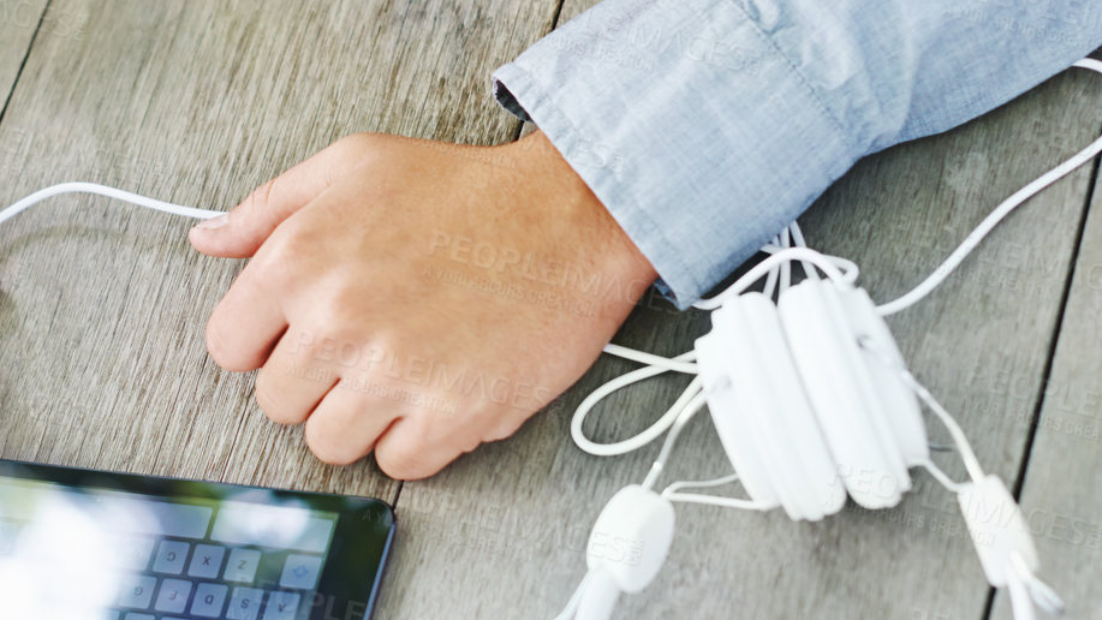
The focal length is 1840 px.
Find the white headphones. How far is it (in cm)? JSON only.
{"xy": [805, 463], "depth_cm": 53.7}
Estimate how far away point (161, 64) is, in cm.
70.6
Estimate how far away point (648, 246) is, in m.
0.593
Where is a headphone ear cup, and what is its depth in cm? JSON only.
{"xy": [845, 392], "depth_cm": 53.4}
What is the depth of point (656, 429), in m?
0.577
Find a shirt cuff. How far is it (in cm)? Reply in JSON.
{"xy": [680, 124], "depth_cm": 60.6}
